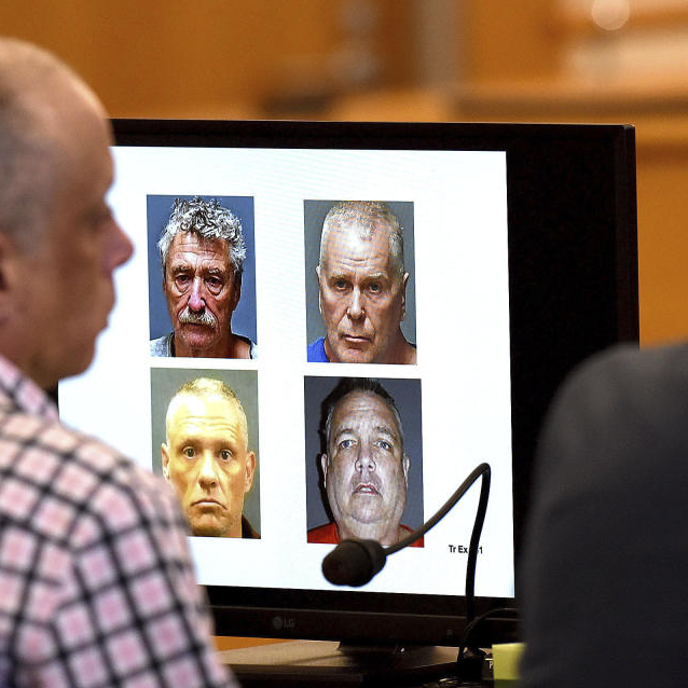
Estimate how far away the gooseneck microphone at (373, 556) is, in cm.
651.7
